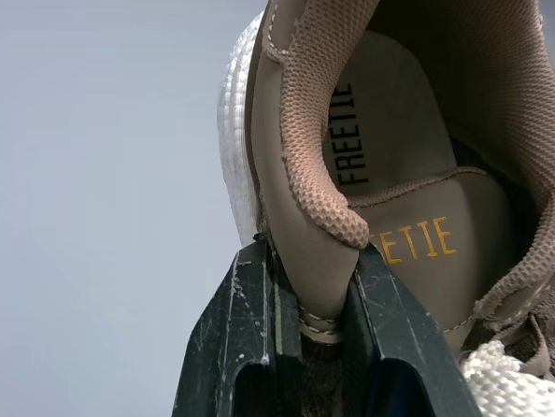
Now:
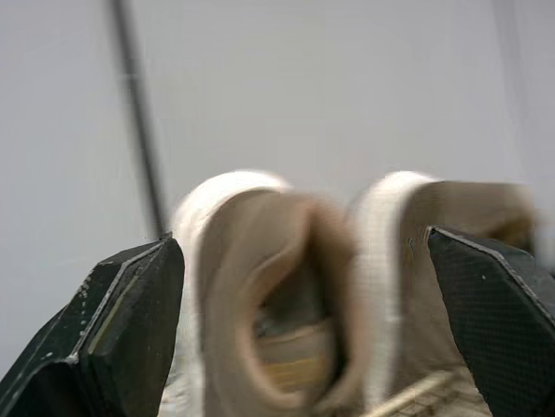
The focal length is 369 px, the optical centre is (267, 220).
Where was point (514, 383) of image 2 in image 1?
on the gripper
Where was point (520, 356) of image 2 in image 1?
on the gripper
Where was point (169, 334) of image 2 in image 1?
on the gripper
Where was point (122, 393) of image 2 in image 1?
on the gripper
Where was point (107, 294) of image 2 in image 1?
on the gripper
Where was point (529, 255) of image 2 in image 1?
on the gripper
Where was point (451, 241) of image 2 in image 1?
on the gripper
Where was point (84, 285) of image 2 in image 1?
on the gripper
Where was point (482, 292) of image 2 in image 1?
on the gripper
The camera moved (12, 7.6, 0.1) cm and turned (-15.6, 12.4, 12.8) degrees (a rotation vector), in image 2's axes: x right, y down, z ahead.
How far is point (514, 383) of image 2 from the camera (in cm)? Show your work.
Same point in image 1: it moves with the camera, so can't triangulate
Depth ≈ 6.7 cm
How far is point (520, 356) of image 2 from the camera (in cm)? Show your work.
Same point in image 1: it moves with the camera, so can't triangulate
Depth ≈ 6.5 cm
